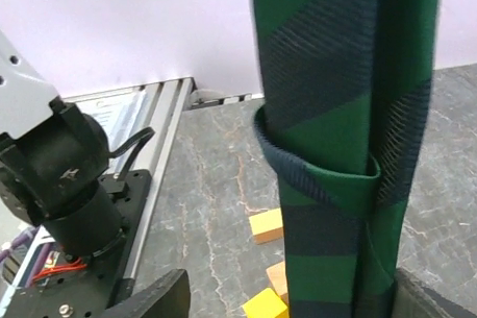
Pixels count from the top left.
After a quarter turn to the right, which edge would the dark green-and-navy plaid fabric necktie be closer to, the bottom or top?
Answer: bottom
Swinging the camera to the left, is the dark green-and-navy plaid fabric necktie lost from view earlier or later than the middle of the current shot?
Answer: earlier
